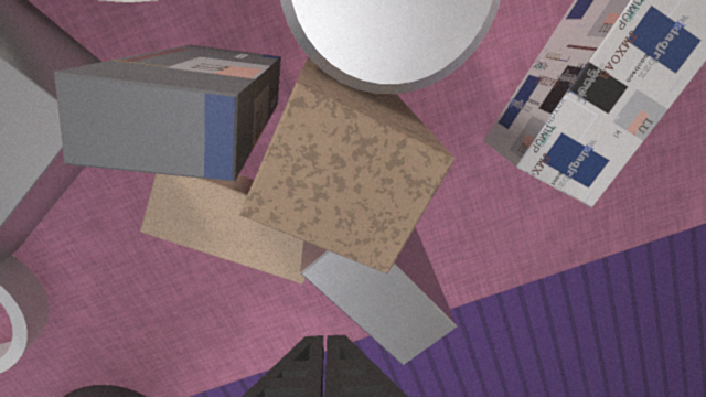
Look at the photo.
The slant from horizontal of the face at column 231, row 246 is 0 degrees.
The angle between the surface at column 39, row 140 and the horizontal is 0 degrees.
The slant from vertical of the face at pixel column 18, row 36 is 0 degrees.
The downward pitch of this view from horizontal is 68 degrees.
